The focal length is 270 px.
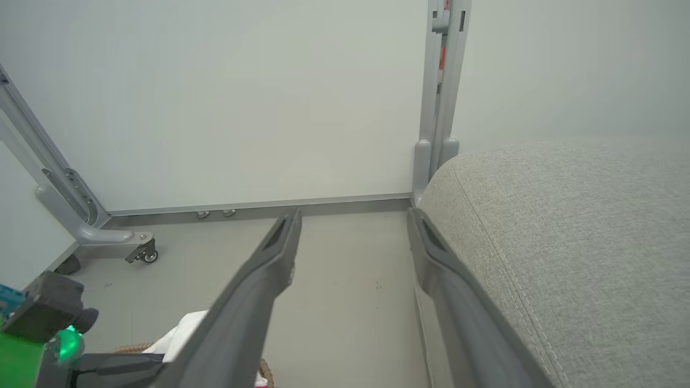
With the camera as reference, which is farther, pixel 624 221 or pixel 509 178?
pixel 509 178

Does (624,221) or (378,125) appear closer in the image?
(624,221)

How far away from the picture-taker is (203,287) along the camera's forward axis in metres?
0.612

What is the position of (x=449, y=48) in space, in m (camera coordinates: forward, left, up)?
(0.519, -0.205, 0.290)

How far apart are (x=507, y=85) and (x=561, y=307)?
52.3 centimetres

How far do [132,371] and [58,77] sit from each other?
2.288 ft

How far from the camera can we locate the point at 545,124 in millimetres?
598

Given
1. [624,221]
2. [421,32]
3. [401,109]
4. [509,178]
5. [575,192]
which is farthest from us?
[401,109]

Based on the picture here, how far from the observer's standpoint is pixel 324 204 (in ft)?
2.714

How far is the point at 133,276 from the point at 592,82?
116.3cm

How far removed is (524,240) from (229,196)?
0.703 metres

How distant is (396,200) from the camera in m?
0.814

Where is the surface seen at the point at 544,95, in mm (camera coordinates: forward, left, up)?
(560, -431, 214)

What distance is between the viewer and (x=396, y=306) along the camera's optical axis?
534 millimetres

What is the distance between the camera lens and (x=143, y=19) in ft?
1.590

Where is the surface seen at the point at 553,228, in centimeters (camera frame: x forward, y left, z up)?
(22.4, -17.9, -3.0)

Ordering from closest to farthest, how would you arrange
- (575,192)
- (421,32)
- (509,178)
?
(575,192) → (509,178) → (421,32)

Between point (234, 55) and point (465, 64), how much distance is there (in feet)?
1.542

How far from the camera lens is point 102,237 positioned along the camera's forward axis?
2.136ft

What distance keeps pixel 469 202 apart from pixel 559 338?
0.153 metres

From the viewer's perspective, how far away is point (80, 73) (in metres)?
0.537

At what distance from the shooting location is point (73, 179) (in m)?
0.681

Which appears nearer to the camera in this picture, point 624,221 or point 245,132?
point 624,221
